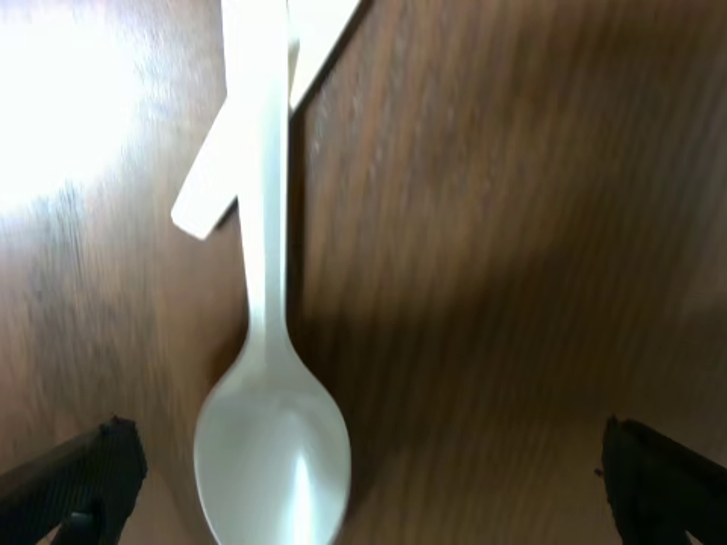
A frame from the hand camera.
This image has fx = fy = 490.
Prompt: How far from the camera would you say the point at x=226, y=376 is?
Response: ~121 mm

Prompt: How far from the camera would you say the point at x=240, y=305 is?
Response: ~116 mm

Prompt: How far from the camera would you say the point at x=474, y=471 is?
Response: ~139 mm

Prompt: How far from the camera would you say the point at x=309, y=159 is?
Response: ~105 mm

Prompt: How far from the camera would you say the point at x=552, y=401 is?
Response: ~132 mm

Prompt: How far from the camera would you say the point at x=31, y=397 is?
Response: ~120 mm

